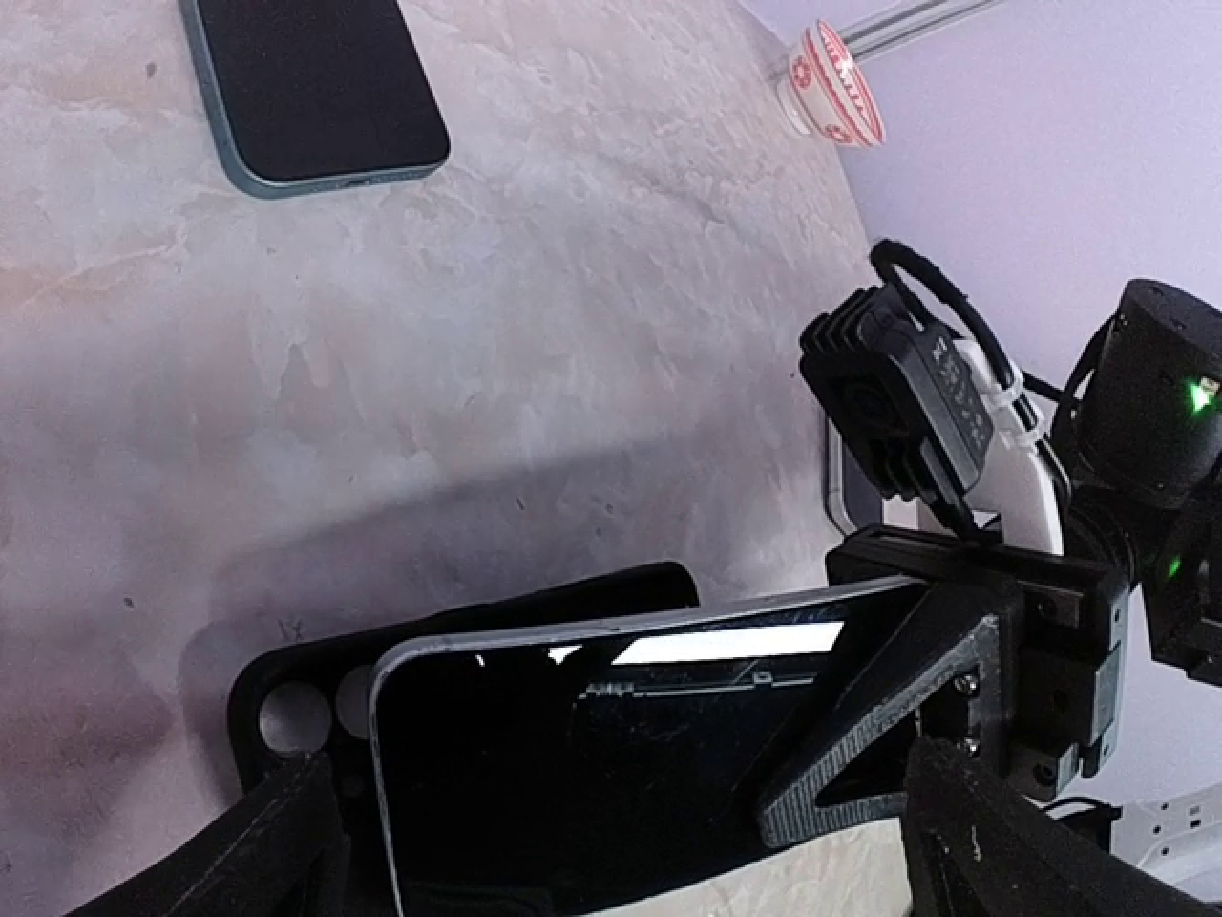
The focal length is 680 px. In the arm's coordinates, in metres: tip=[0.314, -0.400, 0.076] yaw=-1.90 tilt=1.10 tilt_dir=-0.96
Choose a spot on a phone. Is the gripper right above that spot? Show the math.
Phone: pixel (319, 104)
Going straight down, the gripper lands at: (479, 774)
Error right in the picture ≈ -0.048 m
Error up in the picture ≈ 0.154 m
Picture right, in the arm's axes = (cos(yaw), sin(yaw)) = (cos(-1.90), sin(-1.90)) = (-0.323, -0.946)
Picture up, in the arm's axes = (-sin(yaw), cos(yaw)) = (0.946, -0.323)
Move = error right × picture right + error up × picture up = -0.048 × (-0.323, -0.946) + 0.154 × (0.946, -0.323) = (0.161, -0.004) m
Goal = tip + move = (0.314, -0.400) + (0.161, -0.004) = (0.475, -0.404) m
Length of the move = √(0.161² + (-0.004)²) = 0.161 m
Lined up (within 0.02 m)? 0.161 ≥ 0.02, so no
